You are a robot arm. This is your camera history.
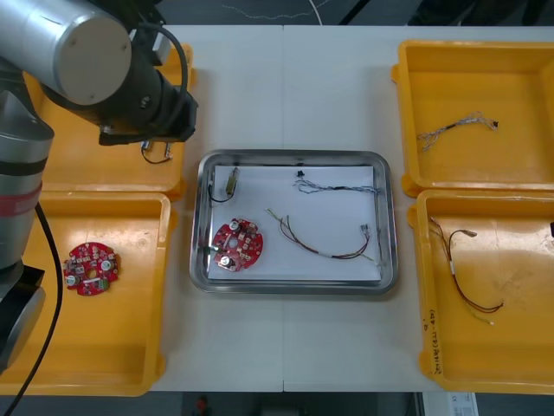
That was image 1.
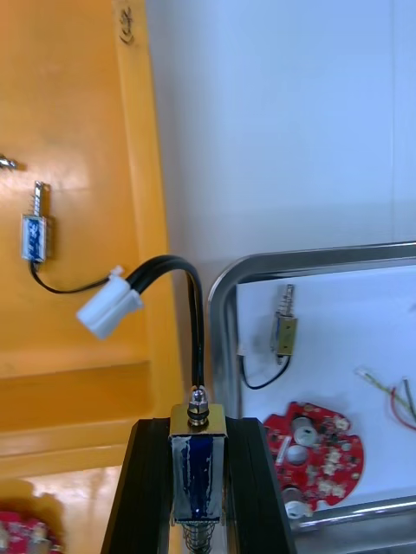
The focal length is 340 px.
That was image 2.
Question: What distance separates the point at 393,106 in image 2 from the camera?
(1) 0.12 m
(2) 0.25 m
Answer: 2

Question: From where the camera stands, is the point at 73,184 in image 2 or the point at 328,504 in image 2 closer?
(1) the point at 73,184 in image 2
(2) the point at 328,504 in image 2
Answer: 1

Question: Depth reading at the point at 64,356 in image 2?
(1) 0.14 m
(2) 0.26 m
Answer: 2

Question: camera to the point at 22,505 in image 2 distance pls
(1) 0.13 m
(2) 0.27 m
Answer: 2

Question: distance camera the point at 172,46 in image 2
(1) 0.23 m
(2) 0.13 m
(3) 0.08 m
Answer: 1

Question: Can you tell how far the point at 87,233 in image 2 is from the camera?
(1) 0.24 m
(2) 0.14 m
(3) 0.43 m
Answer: 1

